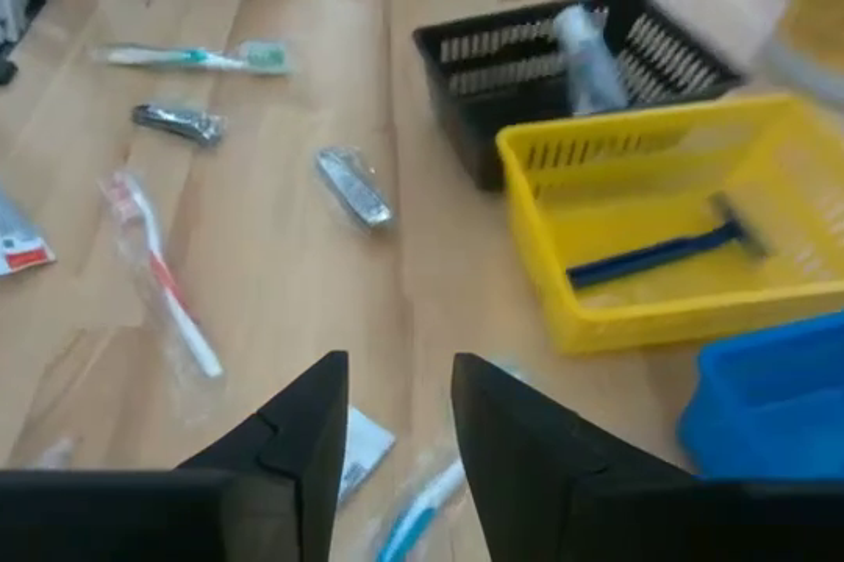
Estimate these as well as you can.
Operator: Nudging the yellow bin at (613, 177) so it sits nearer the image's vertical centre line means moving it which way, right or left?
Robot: left
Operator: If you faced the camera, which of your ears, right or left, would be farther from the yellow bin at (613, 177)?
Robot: right
